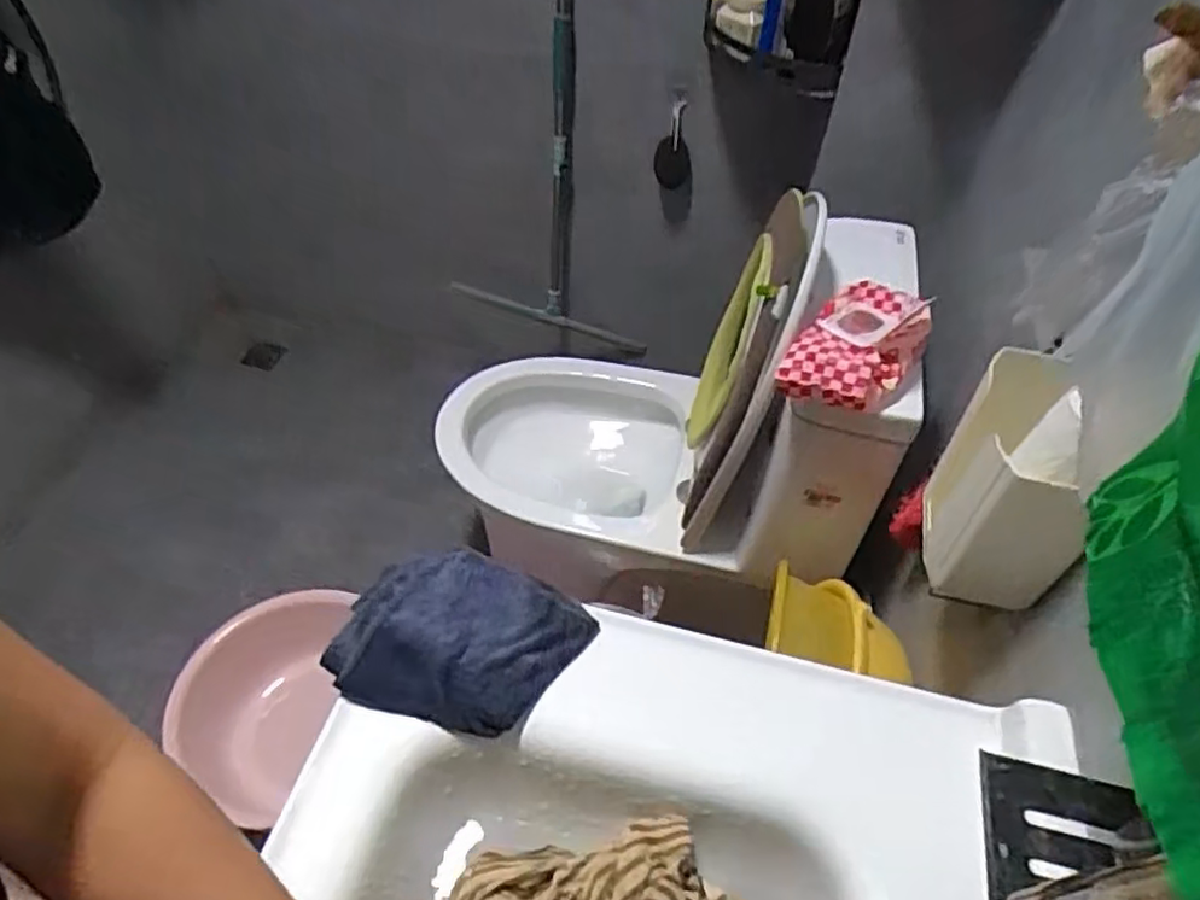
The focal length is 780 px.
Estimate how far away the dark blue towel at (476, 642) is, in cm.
58.4
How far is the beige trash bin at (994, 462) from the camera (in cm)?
62.8
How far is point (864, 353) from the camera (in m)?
0.845
